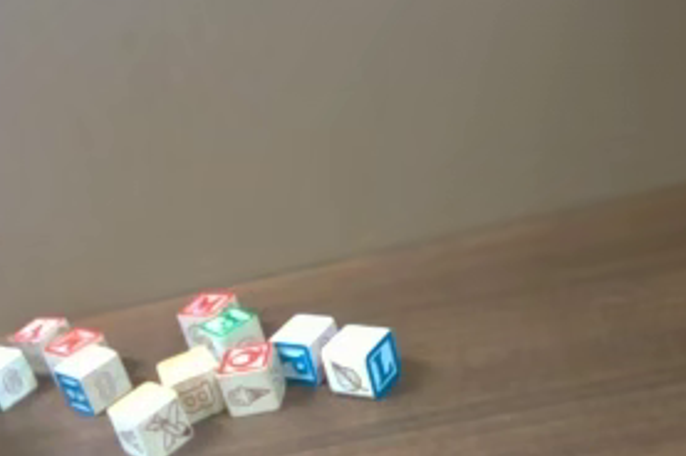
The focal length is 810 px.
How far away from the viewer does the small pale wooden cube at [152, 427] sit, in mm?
~439 mm
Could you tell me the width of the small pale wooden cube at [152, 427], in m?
~0.038 m
